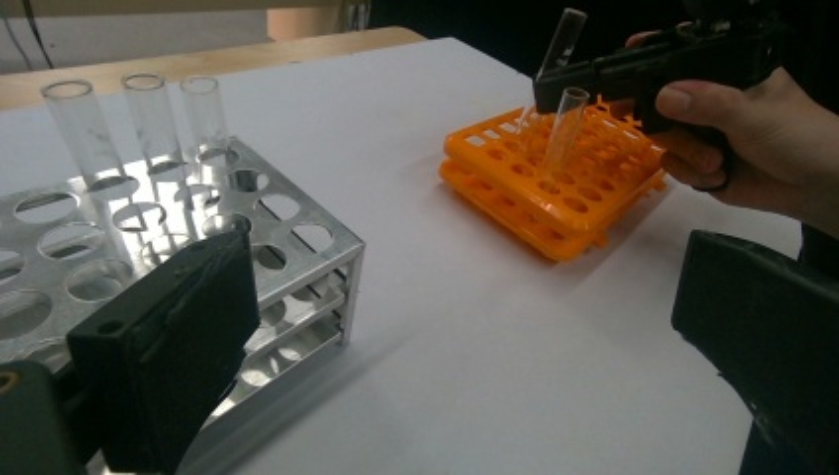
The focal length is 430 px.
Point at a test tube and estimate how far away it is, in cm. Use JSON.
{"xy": [68, 94], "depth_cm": 15.2}
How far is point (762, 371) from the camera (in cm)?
7.1
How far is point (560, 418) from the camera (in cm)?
22.5
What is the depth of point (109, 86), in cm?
40.1
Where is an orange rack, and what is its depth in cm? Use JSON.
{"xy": [560, 212], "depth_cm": 27.8}
